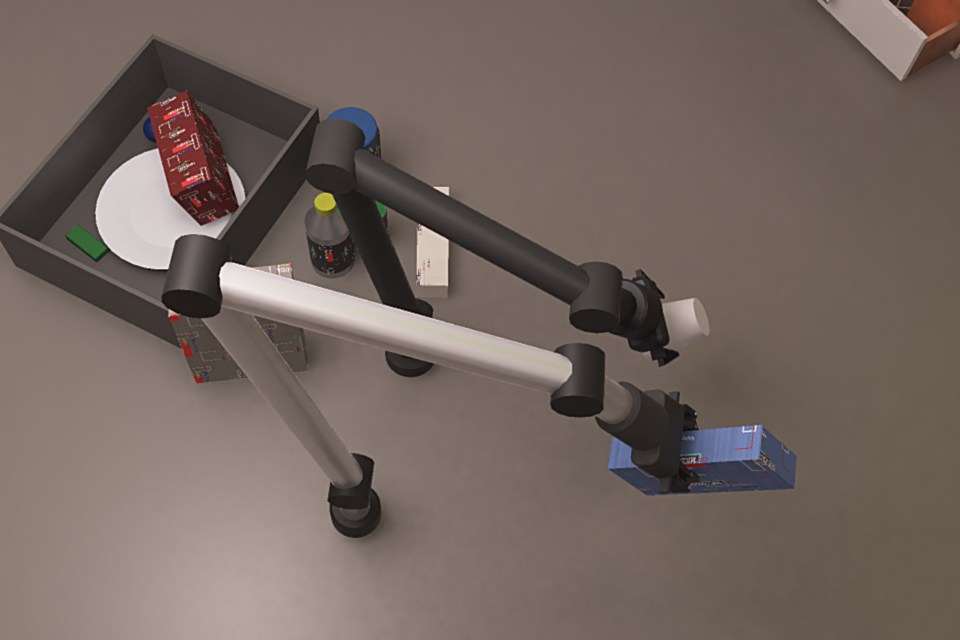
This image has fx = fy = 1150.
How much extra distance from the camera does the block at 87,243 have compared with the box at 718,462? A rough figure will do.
0.5 meters
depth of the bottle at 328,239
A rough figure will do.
1.7 meters
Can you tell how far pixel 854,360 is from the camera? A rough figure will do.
1.7 meters
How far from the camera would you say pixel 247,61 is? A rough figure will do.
1.9 meters
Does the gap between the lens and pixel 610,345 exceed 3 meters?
Nope
